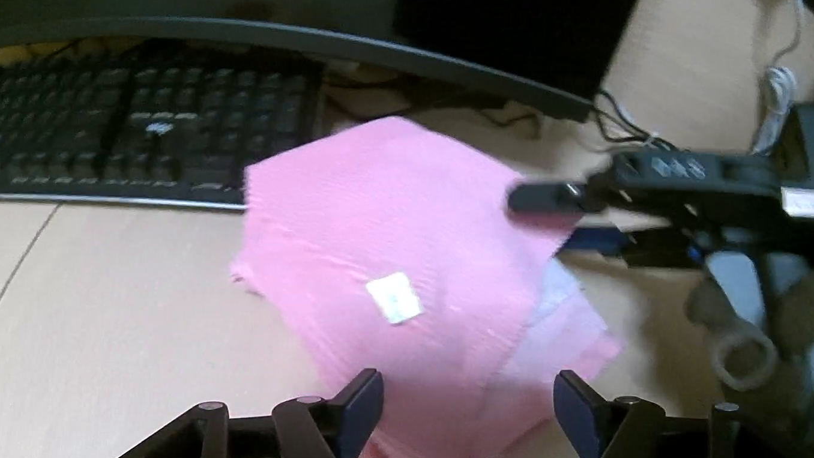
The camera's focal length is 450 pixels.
Q: Right or left: which direction should I push the black keyboard @ x=135, y=126 to close its gap with the photo's centre line?
A: Right
Q: If the camera pans left, does the black keyboard @ x=135, y=126 leave the frame later or earlier than whatever is at the centre right now?
A: Later
